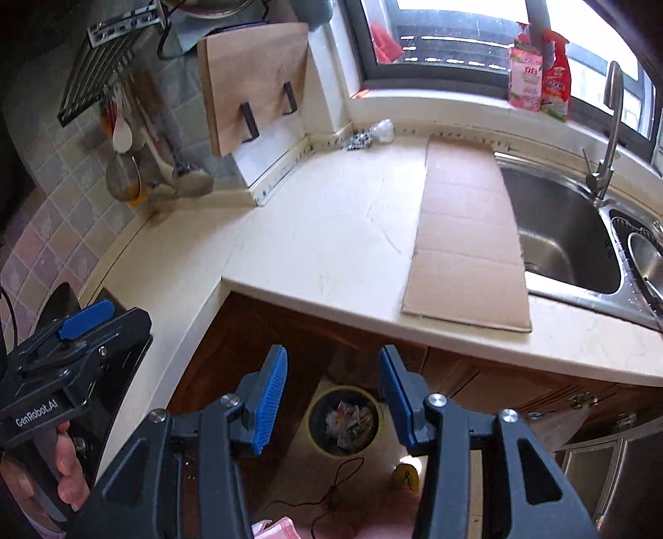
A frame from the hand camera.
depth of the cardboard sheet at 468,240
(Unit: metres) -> about 0.316 metres
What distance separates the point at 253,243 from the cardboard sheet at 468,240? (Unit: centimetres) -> about 34.6 centimetres
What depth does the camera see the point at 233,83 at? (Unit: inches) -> about 11.1 inches
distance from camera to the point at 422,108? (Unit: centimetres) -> about 49.8 centimetres
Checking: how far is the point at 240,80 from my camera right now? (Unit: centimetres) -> about 29.3 centimetres
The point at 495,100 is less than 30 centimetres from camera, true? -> no
